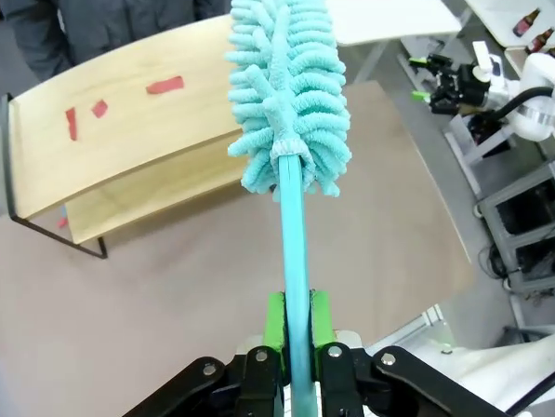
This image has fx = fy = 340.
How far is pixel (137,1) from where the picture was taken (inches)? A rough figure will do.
About 21 inches.
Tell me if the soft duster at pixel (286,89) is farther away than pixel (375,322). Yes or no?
No.
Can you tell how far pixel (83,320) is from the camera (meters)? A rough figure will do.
About 0.62 meters from the camera.
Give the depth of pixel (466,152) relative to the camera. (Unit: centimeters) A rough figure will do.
About 195 centimeters.
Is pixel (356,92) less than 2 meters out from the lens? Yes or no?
Yes.
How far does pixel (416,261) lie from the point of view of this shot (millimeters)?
It's roughly 752 millimeters from the lens.
